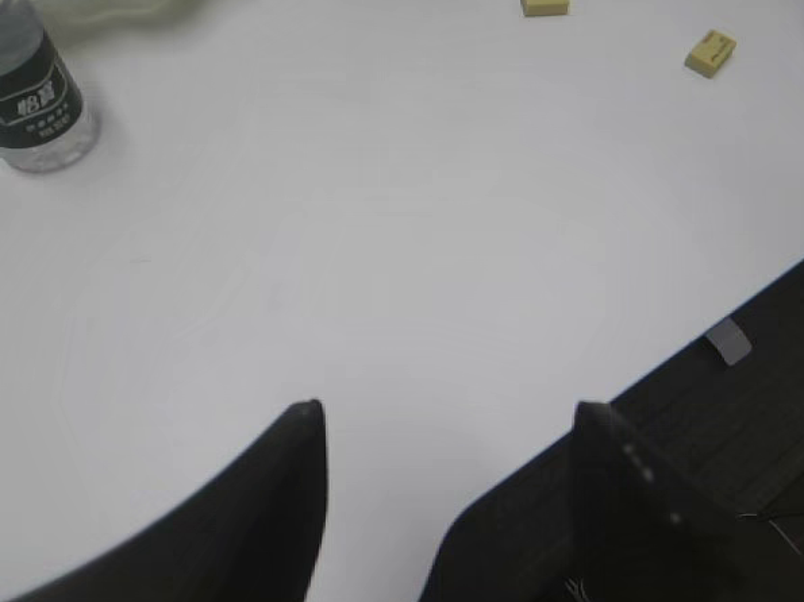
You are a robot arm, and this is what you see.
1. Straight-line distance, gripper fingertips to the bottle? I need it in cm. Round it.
35
